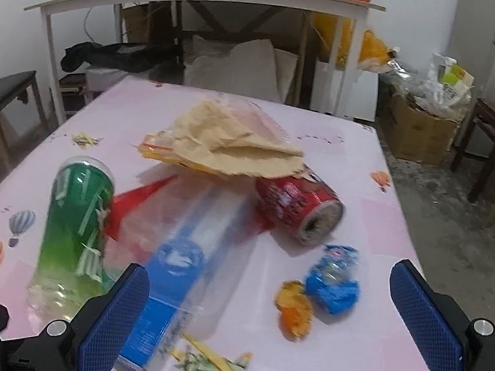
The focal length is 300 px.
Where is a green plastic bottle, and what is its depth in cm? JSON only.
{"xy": [78, 222], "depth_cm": 22.1}
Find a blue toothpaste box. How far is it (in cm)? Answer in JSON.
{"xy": [163, 300], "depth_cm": 20.9}
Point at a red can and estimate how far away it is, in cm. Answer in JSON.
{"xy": [302, 207], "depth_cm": 28.9}
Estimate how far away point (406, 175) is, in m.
1.34
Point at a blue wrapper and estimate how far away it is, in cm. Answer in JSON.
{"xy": [332, 279], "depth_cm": 25.0}
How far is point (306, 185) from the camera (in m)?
0.30
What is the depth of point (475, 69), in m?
1.38
